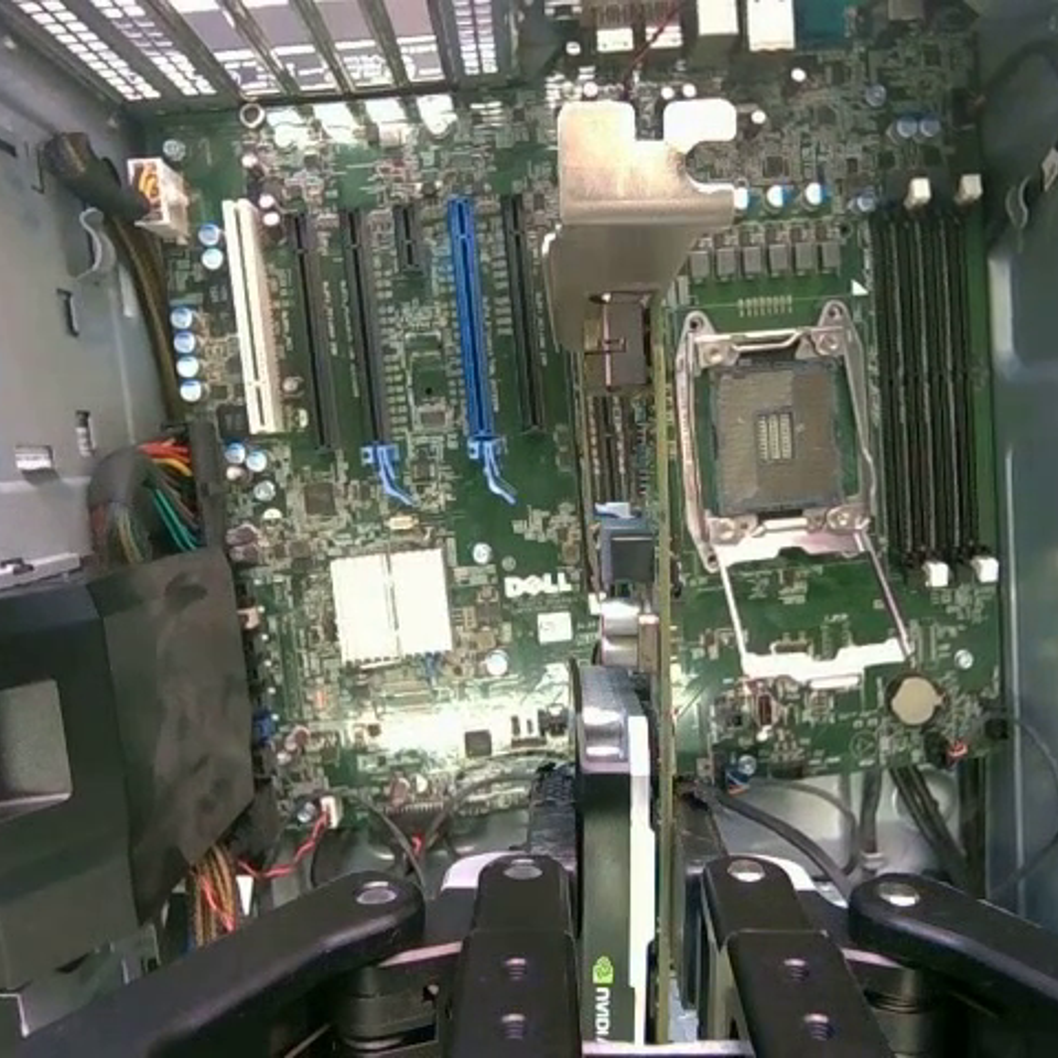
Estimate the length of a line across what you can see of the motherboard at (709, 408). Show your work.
Real size ≈ 30.4 cm
Edge pixels: (223, 460), (988, 379)
Apparent size = √((988 - 223)² + (460 - 379)²) = 769 px
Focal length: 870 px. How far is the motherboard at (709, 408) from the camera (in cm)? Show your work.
Depth = focal length × real size / apparent size = 870 × 30.4 / 769 = 34.4 cm
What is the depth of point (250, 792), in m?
0.33
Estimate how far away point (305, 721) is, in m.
0.35
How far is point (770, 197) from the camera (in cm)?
33.4
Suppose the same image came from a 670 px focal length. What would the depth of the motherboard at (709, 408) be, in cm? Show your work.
Depth = focal length × real size / apparent size = 670 × 30.4 / 769 = 26.5 cm
